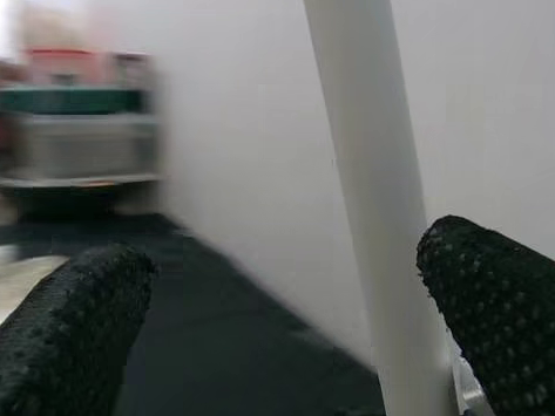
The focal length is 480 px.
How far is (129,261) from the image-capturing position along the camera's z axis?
0.092 metres

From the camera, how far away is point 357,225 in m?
0.170

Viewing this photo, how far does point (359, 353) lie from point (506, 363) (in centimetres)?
60.8

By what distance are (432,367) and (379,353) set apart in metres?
0.020

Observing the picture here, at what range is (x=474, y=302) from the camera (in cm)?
8.2

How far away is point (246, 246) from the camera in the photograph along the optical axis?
2.958ft

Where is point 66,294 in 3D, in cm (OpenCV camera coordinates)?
(-3.2, 1.3, 7.2)

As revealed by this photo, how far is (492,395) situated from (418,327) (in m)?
0.100

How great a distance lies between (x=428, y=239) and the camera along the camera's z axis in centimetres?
10.1

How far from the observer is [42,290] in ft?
0.243

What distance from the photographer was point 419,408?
18.6cm

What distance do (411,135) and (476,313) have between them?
0.094 m

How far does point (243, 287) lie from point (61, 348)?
778mm

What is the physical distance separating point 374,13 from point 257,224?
727 millimetres

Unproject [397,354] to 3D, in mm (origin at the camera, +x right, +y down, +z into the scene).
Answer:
(45, 56, 181)

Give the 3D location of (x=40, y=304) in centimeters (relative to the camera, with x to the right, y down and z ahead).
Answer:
(-3.6, 1.4, 7.0)

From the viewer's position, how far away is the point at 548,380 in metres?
0.066

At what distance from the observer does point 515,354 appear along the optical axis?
7.3cm
